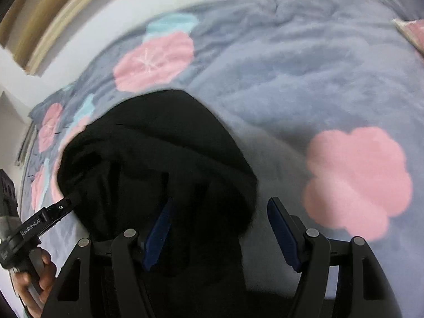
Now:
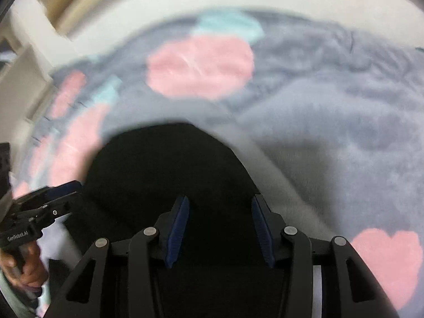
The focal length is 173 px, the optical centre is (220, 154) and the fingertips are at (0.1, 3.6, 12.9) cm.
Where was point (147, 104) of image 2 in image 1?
[118, 101]
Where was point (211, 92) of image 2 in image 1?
[165, 77]
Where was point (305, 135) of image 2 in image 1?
[240, 80]
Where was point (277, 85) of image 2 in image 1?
[214, 55]
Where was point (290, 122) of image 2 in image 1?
[227, 75]
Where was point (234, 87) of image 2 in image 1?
[182, 67]
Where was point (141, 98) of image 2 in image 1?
[113, 99]
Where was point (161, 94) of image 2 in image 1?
[128, 91]
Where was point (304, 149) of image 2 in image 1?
[241, 89]
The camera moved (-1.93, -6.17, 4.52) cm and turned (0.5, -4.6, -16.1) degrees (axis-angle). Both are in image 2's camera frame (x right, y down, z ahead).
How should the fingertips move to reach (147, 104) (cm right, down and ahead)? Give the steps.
Same point in image 1: (118, 101)
Lens distortion: too large to triangulate
Depth ≈ 23.8 cm
Right of the camera ≈ -11.0 cm
Down from the camera ≈ -7.6 cm
From the fingertips = (right, down, depth) - fingertips = (-11.0, -7.6, 23.8) - (0.1, 3.6, 12.9) = (-11.1, -11.2, 10.9) cm
Between the fingers? no
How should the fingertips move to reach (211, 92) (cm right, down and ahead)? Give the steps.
Same point in image 1: (165, 77)
Lens distortion: too large to triangulate
Depth ≈ 22.1 cm
Right of the camera ≈ -1.2 cm
Down from the camera ≈ -8.3 cm
From the fingertips = (right, down, depth) - fingertips = (-1.2, -8.3, 22.1) - (0.1, 3.6, 12.9) = (-1.3, -11.9, 9.2) cm
Between the fingers? no
